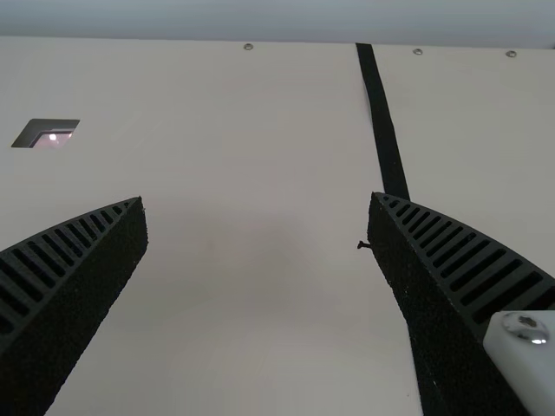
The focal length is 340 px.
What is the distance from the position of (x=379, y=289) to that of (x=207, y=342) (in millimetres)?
143

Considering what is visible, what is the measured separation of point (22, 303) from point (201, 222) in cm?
25.0

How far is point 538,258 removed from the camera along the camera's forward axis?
0.30m

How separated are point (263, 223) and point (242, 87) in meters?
0.22

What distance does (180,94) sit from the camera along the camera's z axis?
0.44 m

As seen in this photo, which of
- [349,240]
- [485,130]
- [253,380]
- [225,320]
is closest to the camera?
[253,380]

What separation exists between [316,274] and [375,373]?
0.283 feet

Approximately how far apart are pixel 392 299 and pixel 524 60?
1.478ft

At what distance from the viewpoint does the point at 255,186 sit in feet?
1.13

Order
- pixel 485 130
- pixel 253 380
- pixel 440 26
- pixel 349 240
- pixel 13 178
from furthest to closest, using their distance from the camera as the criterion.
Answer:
pixel 440 26, pixel 485 130, pixel 13 178, pixel 349 240, pixel 253 380

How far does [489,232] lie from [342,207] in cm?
13.8

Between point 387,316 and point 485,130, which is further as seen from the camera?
point 485,130

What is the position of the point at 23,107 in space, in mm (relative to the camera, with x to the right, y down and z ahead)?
(-322, -127, 427)

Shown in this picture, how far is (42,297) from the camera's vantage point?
0.07 metres

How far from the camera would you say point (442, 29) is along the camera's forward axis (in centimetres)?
53.1

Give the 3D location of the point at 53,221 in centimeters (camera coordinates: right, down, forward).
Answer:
(-21.5, 1.3, 32.2)

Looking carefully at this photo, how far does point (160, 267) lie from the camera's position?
29.2 cm

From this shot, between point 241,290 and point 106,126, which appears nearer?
point 241,290

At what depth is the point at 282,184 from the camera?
34.8cm

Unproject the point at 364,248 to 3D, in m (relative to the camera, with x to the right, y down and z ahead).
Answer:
(0.077, 0.036, 0.304)

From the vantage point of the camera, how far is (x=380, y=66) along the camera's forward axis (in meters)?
0.48

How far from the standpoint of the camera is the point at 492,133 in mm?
397

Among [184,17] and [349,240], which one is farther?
[184,17]
